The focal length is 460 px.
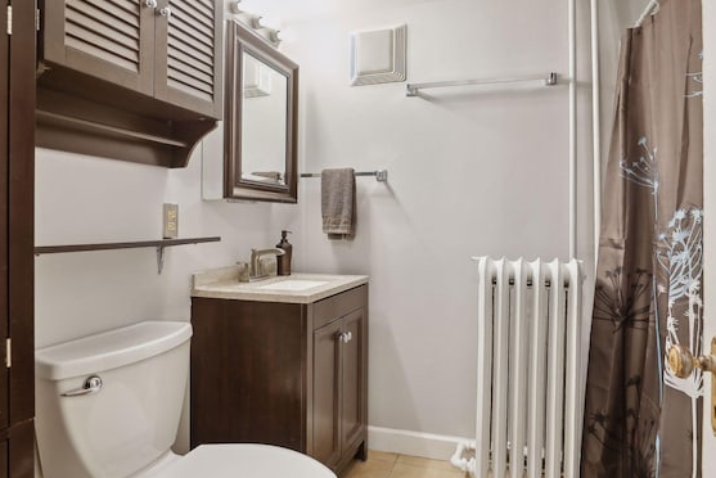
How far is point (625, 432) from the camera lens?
63.9 inches

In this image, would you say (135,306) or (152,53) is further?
(135,306)

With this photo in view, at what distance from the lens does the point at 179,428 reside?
1763 millimetres

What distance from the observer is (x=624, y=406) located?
5.33 ft

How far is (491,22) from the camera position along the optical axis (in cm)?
220

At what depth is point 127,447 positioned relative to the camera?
127 cm

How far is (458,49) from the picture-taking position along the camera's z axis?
2257 millimetres

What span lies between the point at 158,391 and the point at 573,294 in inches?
59.4

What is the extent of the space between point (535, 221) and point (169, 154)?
1.63 meters

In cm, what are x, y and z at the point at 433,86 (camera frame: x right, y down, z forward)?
(38, -76, 224)

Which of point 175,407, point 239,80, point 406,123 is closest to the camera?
point 175,407

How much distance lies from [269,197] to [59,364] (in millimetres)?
1205

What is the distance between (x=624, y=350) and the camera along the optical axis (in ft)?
5.31

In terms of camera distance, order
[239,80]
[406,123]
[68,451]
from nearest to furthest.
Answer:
[68,451]
[239,80]
[406,123]

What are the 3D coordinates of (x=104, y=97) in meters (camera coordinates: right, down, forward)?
(-0.73, -0.41, 1.32)

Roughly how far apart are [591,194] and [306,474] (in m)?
1.69

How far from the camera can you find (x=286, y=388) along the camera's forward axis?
1690 millimetres

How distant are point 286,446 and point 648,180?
5.28 feet

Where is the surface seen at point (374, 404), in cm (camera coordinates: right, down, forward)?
(9, 87, 241)

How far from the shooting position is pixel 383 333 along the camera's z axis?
2.39m

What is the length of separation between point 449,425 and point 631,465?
881mm

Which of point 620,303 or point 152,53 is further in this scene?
point 620,303

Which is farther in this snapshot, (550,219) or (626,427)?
(550,219)
